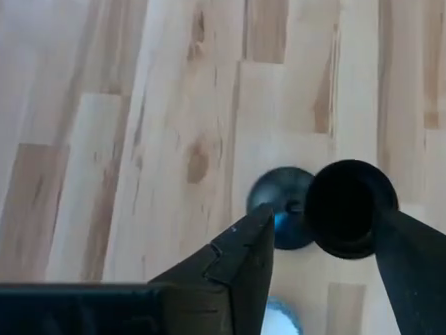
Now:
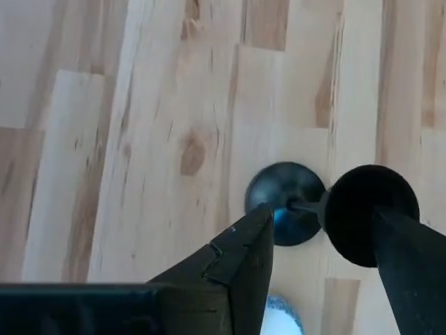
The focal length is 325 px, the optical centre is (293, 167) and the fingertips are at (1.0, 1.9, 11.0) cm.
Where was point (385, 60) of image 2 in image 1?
[383, 66]
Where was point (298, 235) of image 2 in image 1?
[299, 239]
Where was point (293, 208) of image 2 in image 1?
[293, 211]
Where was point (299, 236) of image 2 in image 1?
[301, 240]
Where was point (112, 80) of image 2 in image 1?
[128, 99]
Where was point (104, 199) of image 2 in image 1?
[118, 207]
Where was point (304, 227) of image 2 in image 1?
[305, 231]
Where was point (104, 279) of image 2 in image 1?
[114, 280]
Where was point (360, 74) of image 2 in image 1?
[358, 80]
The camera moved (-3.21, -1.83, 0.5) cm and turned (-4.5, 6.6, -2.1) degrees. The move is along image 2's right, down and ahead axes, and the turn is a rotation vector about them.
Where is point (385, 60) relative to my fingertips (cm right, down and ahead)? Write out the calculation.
Match in image 1: (383, 66)
Lens distortion: small
Corrected for the turn = (383, 66) rotated by (4.5, -6.6, 2.1) degrees = (350, 43)
Disparity in x = 350 - 385 = -35 px
Pixels from centre = 350 - 293 = 57 px
Depth = (focal length * move right - pixels from centre * move ahead) / disparity = (325 * (-3.21) - 57 * 0.5) / (-35) = (-1043.25 - 28.5) / (-35) = -1071.75 / (-35) = 30.6 cm
Right of the camera = (x - centre x) * depth / focal length = (385 - 293) * 30.6 / 325 = 8.7 cm
Down from the camera = (y - centre y) * depth / focal length = (60 - 167) * 30.6 / 325 = -10.1 cm
From the fingertips = (right, down, depth) - fingertips = (8.7, -10.1, 30.6) - (1.0, 1.9, 11.0) = (7.7, -12.0, 19.6) cm
Between the fingers? no
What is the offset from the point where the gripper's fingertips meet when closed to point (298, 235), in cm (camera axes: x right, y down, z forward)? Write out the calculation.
Match in image 1: (299, 239)
Lens distortion: small
Corrected for the turn = (299, 239) rotated by (4.5, -6.6, 2.1) degrees = (259, 212)
Disparity in x = 259 - 298 = -39 px
Pixels from centre = 259 - 293 = -34 px
Depth = (focal length * move right - pixels from centre * move ahead) / disparity = (325 * (-3.21) - (-34) * 0.5) / (-39) = (-1043.25 - (-17)) / (-39) = -1026.25 / (-39) = 26.3 cm
Right of the camera = (x - centre x) * depth / focal length = (298 - 293) * 26.3 / 325 = 0.4 cm
Down from the camera = (y - centre y) * depth / focal length = (235 - 167) * 26.3 / 325 = 5.5 cm
From the fingertips = (right, down, depth) - fingertips = (0.4, 5.5, 26.3) - (1.0, 1.9, 11.0) = (-0.6, 3.6, 15.3) cm
Between the fingers? no
